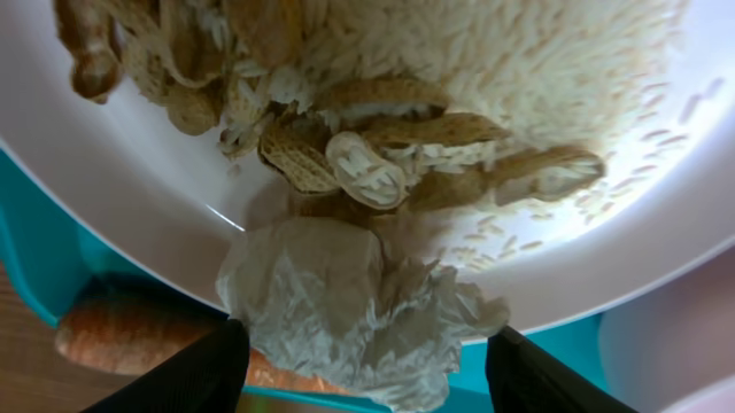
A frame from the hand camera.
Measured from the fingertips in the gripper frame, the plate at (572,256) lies 65 millimeters to the right, 7 millimeters up and 27 millimeters forward.
